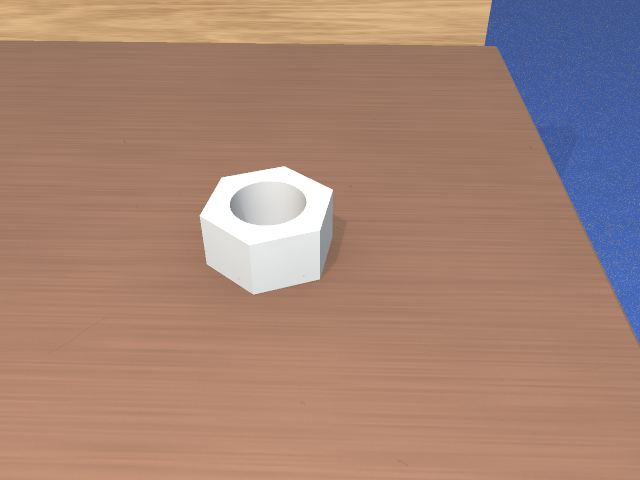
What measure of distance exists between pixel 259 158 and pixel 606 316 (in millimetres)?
145

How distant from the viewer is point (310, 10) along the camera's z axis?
0.428 metres

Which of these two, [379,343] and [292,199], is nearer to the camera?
[379,343]

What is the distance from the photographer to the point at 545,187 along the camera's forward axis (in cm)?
24.9

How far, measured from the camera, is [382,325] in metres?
0.192

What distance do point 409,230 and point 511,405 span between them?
7.8 cm

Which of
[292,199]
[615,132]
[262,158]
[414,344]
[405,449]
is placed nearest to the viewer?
[405,449]

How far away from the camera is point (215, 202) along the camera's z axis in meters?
0.206

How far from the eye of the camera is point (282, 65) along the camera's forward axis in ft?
1.112

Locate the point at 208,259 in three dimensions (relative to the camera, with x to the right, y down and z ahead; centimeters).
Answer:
(-3.7, 0.6, 21.0)

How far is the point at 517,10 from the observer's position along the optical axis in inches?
106.35

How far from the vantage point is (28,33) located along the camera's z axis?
0.444 meters

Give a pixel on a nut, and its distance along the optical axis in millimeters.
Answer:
(270,246), 192 millimeters

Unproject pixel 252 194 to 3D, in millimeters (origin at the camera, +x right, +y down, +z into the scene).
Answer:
(-23, -15, 217)

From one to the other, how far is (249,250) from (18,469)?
0.082 metres

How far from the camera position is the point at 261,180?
0.708 feet

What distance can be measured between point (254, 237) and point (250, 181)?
1.20 inches

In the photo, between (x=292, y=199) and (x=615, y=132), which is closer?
(x=292, y=199)
